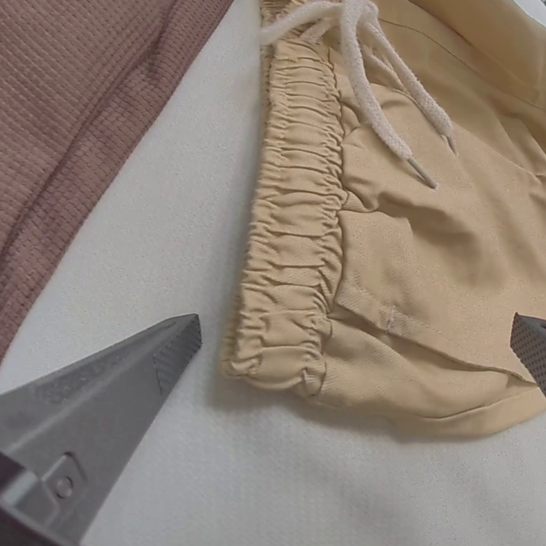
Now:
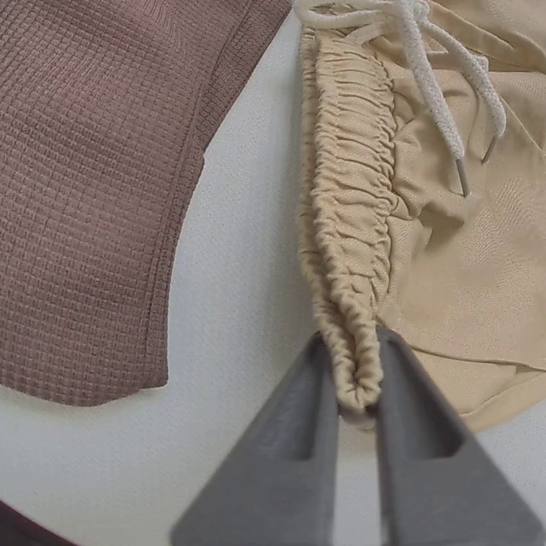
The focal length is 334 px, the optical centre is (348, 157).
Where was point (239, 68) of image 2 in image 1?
[49, 236]
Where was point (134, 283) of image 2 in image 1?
moved
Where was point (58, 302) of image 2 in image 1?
moved
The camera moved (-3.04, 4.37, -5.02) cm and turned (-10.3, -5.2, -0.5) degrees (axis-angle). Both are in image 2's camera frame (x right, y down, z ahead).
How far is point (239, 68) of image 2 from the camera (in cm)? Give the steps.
In image 1: (49, 236)
Lens distortion: too large to triangulate
Depth by eye ≈ 13.1 cm
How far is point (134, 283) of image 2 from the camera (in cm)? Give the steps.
In image 1: it moved, so can't triangulate
Depth by eye ≈ 7.7 cm
